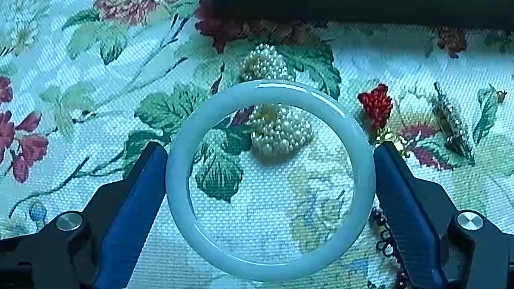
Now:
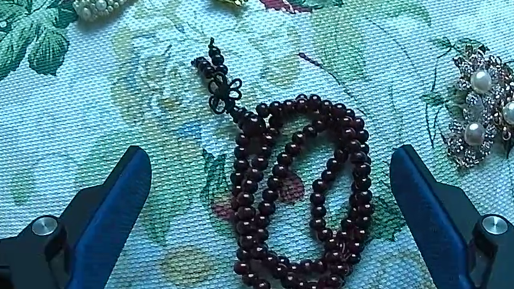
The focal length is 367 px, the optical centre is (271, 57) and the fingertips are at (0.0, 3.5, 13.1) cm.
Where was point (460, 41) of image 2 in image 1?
out of view
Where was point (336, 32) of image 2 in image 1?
[469, 189]
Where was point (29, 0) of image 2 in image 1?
[189, 112]
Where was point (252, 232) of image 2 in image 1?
out of view
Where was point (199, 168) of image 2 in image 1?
out of view
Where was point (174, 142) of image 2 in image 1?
[346, 273]
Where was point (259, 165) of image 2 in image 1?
out of view
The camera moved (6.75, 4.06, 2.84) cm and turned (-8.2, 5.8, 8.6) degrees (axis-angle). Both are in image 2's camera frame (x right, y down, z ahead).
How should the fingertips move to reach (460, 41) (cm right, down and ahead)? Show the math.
Match in image 1: out of view, so can't triangulate
Estimated depth ≈ 15.4 cm
Right of the camera ≈ 8.8 cm
Down from the camera ≈ -0.7 cm
From the fingertips = (right, down, depth) - fingertips = (8.8, -0.7, 15.4) - (0.0, 3.5, 13.1) = (8.8, -4.2, 2.3) cm
Between the fingers? no
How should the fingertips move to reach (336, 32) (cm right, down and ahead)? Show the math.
Match in image 1: (469, 189)
Lens distortion: too large to triangulate
Estimated depth ≈ 15.5 cm
Right of the camera = (x - centre x) · depth / focal length = (336 - 271) · 15.5 / 367 = 2.7 cm
Down from the camera = (y - centre y) · depth / focal length = (32 - 57) · 15.5 / 367 = -1.1 cm
From the fingertips = (right, down, depth) - fingertips = (2.7, -1.1, 15.5) - (0.0, 3.5, 13.1) = (2.7, -4.6, 2.4) cm
Between the fingers? no
